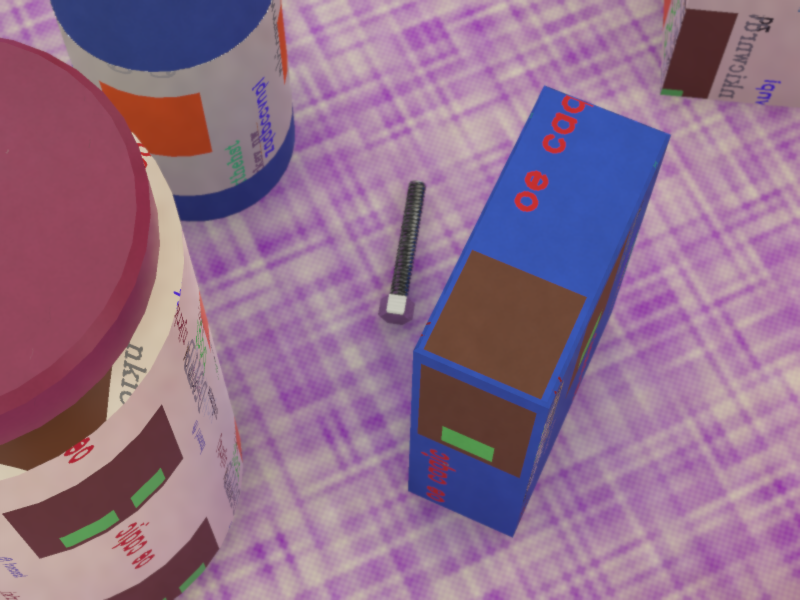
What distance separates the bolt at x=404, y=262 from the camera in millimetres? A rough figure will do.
393
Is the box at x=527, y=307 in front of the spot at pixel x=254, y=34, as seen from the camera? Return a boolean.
true
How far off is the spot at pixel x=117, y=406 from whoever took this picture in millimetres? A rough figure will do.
253
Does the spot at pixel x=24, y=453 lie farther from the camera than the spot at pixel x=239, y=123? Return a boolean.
false
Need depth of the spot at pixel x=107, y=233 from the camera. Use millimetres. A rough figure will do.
244
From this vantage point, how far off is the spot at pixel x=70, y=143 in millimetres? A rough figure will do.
251
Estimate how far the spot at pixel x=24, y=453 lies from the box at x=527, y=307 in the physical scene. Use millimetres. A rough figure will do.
100
